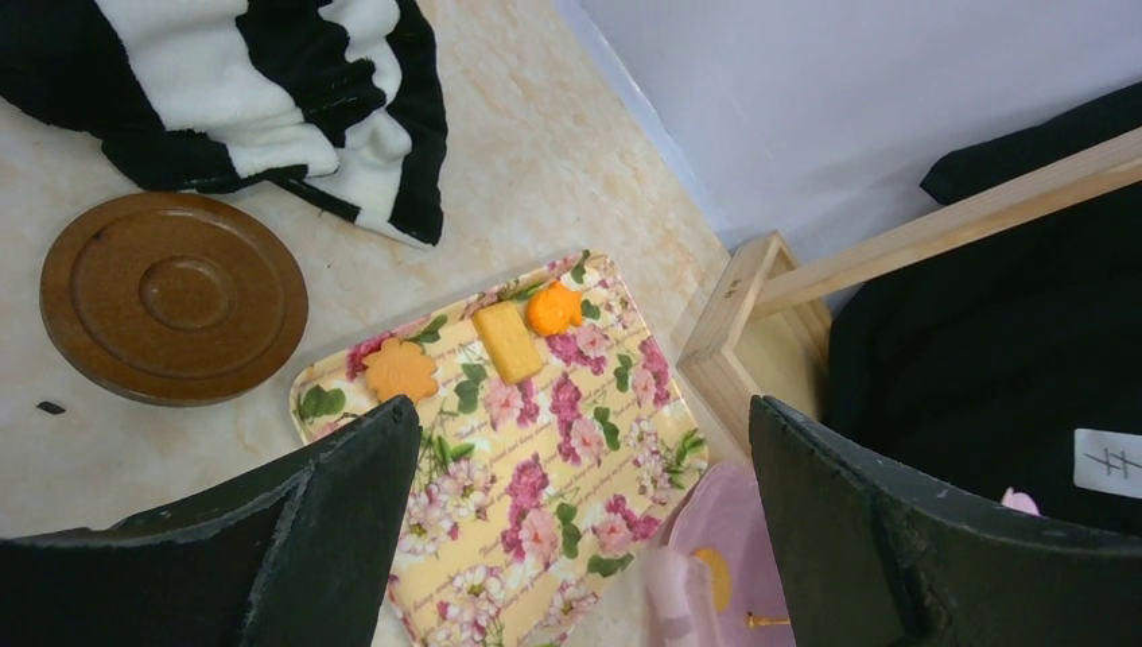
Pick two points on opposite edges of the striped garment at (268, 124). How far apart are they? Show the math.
Real span ≈ 22.3 cm
Endpoints: (47, 124), (446, 124)
Span in pixels = 446 − 47 = 399 px
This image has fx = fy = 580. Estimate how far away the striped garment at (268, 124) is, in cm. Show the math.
Distance = focal length × real span ÷ span in pixels = 580 × 22.3 ÷ 399 = 32.4 cm
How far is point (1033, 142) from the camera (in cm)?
51.5
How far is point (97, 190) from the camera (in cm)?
28.0
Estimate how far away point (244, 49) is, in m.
0.30
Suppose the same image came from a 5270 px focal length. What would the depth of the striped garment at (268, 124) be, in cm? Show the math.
Distance = focal length × real span ÷ span in pixels = 5270 × 22.3 ÷ 399 = 294.5 cm
